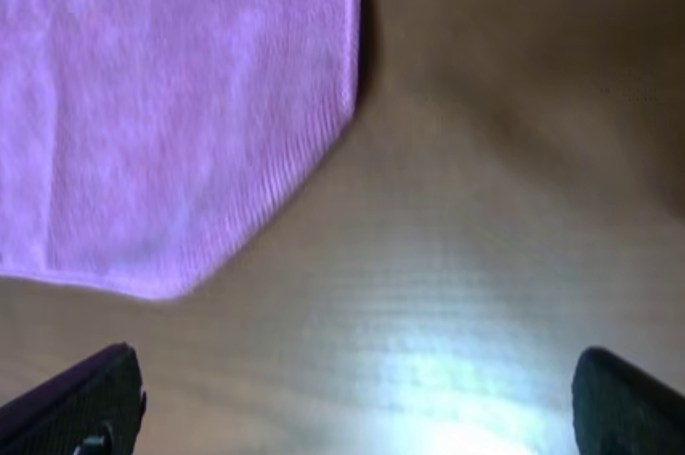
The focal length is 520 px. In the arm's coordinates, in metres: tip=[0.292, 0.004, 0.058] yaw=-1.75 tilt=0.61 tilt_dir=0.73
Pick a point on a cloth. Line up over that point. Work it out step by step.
Cloth: at (133, 36)
Going straight down, the gripper lands at: (463, 300)
Gap right in the picture ≈ -0.143 m
Gap up in the picture ≈ 0.093 m
Picture right, in the arm's axes = (cos(yaw), sin(yaw)) = (cos(-1.75), sin(-1.75)) = (-0.178, -0.984)
Picture up, in the arm's axes = (-sin(yaw), cos(yaw)) = (0.984, -0.178)
Move = gap right · picture right + gap up · picture up = -0.143 · (-0.178, -0.984) + 0.093 · (0.984, -0.178) = (0.117, 0.124) m
New position = tip + move = (0.292, 0.004) + (0.117, 0.124) = (0.409, 0.128) m
Distance to move = √(0.117² + 0.124²) = 0.170 m
Already lined up (within 0.02 m)? 0.170 ≥ 0.02, so no
